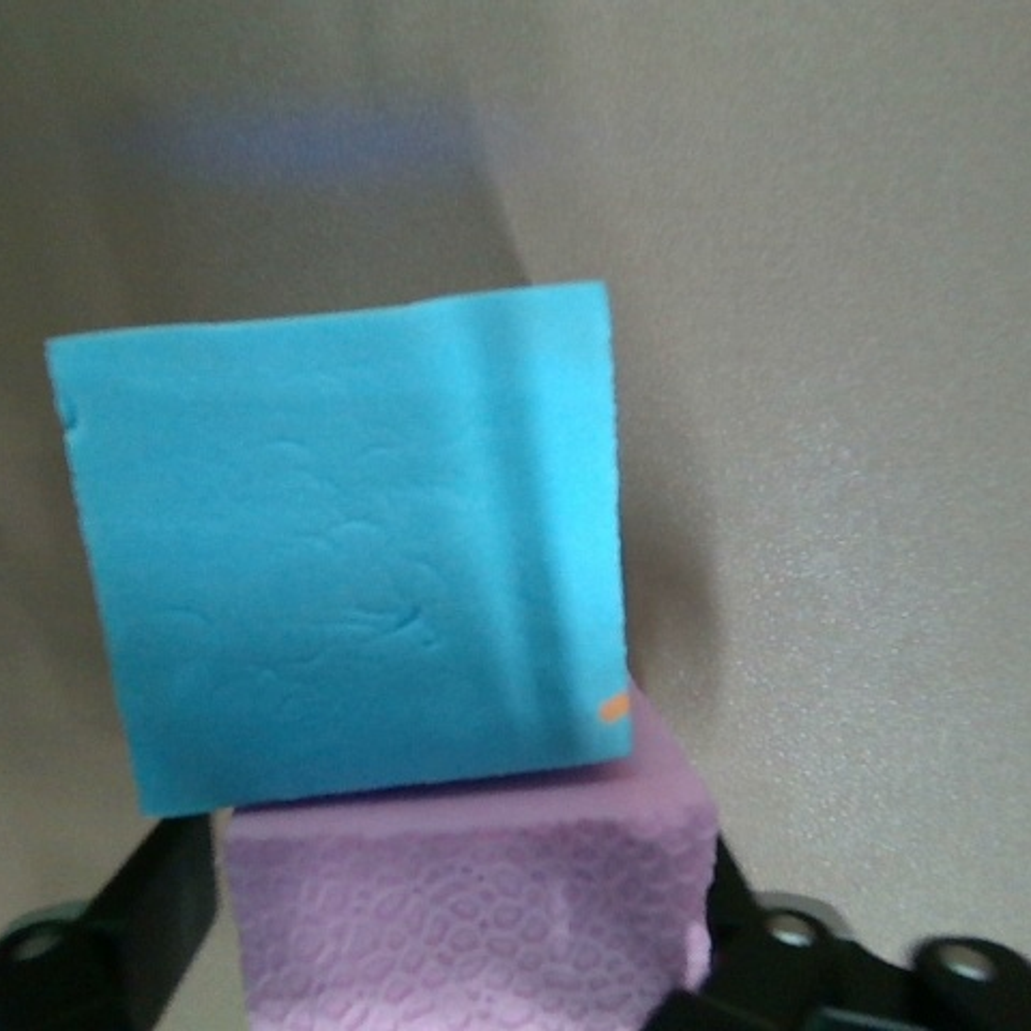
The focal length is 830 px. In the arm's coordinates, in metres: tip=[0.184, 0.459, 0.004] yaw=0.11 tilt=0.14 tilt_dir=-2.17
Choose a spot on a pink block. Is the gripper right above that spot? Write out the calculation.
Pink block: pixel (535, 903)
Going straight down, the gripper lands at: (446, 797)
Gap right in the image ≈ 0.021 m
Gap up in the image ≈ 0.026 m (measured parallel to the ground, though from here the point appears below the landing spot)
Image right, in the arm's axes = (cos(yaw), sin(yaw)) = (cos(0.11), sin(0.11)) = (0.994, 0.110)
Image up, in the arm's axes = (-sin(yaw), cos(yaw)) = (-0.110, 0.994)
Move = gap right × image right + gap up × image up = 0.021 × (0.994, 0.110) + 0.026 × (-0.110, 0.994) = (0.018, 0.028) m
Goal = tip + move = (0.184, 0.459) + (0.018, 0.028) = (0.202, 0.487) m
Distance to move = √(0.018² + 0.028²) = 0.033 m
Lined up (within 0.02 m)? 0.033 ≥ 0.02, so no
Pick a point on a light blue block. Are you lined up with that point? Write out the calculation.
Light blue block: pixel (349, 516)
Going straight down, the gripper lands at: (446, 797)
Gap right in the image ≈ -0.001 m
Gap up in the image ≈ 0.074 m
Image right, in the arm's axes = (cos(yaw), sin(yaw)) = (cos(0.11), sin(0.11)) = (0.994, 0.110)
Image up, in the arm's axes = (-sin(yaw), cos(yaw)) = (-0.110, 0.994)
Move = gap right × image right + gap up × image up = -0.001 × (0.994, 0.110) + 0.074 × (-0.110, 0.994) = (-0.009, 0.073) m
Goal = tip + move = (0.184, 0.459) + (-0.009, 0.073) = (0.175, 0.532) m
Distance to move = √((-0.009)² + 0.073²) = 0.074 m
Lined up (within 0.02 m)? 0.074 ≥ 0.02, so no
